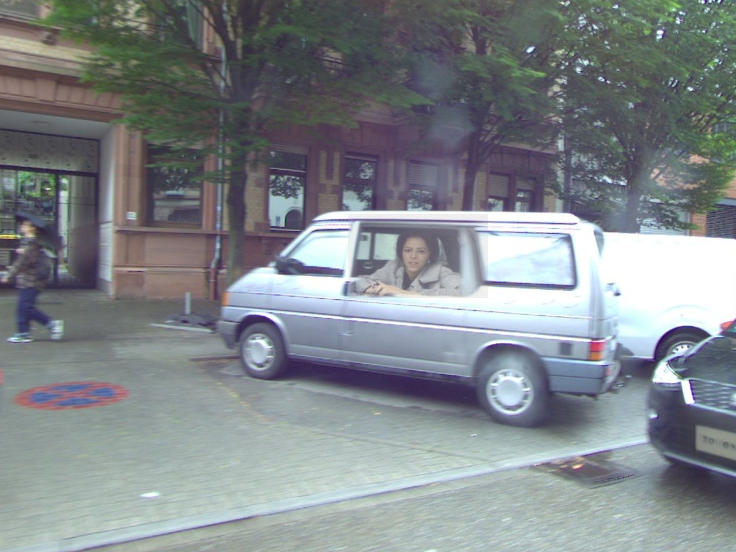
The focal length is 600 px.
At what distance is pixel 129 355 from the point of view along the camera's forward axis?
24.6 feet

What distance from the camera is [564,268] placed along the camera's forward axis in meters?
5.57

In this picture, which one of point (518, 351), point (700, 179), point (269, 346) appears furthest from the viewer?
point (700, 179)

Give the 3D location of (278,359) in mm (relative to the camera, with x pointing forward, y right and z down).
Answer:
(6864, -1027, 906)

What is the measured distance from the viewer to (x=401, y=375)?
7361 mm

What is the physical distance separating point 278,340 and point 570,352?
315 centimetres

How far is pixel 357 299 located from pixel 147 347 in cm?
326

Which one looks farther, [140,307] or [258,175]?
[258,175]

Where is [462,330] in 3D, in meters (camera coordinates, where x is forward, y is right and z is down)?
(5.87, 0.92, 0.51)

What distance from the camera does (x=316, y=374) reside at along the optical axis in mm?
7233

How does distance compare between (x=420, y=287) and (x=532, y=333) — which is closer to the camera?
(x=532, y=333)

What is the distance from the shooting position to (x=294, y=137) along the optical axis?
1461 centimetres

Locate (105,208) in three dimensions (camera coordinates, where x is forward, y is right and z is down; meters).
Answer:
(13.83, -6.06, -1.50)

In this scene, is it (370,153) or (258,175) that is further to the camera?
(370,153)

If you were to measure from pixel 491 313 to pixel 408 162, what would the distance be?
11282 mm

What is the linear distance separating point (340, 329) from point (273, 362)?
0.99 meters

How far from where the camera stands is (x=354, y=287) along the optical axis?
640 cm

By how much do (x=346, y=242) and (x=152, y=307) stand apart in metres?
6.26

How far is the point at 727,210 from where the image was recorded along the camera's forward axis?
24678 mm

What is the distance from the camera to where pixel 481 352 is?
6008 millimetres

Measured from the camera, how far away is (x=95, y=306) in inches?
441

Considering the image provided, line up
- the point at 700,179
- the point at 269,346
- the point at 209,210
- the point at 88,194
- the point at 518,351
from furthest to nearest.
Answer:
the point at 88,194 > the point at 700,179 > the point at 209,210 > the point at 269,346 > the point at 518,351

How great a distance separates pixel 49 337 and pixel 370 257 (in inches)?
191
